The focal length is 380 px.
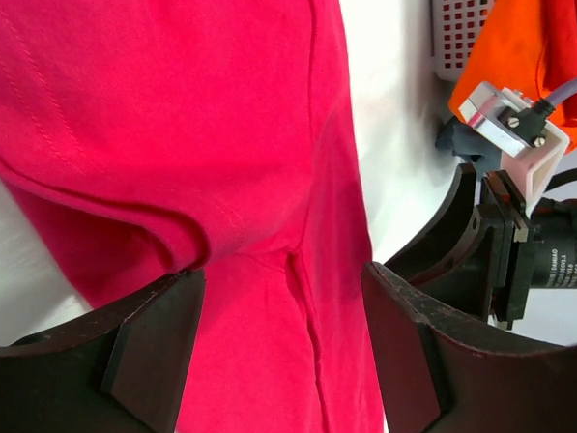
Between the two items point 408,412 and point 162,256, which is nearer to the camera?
point 408,412

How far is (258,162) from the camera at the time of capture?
0.673 ft

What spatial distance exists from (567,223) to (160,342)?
0.246m

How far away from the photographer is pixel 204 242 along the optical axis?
0.124 meters

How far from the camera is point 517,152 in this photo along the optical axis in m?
0.219

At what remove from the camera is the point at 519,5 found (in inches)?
13.73

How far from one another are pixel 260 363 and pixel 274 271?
0.058 meters

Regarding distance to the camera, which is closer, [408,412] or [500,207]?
[408,412]

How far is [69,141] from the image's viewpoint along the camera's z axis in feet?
0.423

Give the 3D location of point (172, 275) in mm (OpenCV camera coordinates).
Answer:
(-38, 19, 124)

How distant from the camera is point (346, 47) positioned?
27.3cm

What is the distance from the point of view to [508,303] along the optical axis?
0.791ft

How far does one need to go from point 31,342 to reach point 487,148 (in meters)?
0.485

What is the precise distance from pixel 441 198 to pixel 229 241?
1.720 ft

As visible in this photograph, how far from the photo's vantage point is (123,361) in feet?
0.267

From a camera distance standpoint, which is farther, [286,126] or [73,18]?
[286,126]

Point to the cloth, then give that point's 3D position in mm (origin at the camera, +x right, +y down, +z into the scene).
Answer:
(180, 114), at (-47, -45, 168)

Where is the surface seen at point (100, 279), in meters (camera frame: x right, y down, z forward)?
(-0.075, 0.025, 0.150)
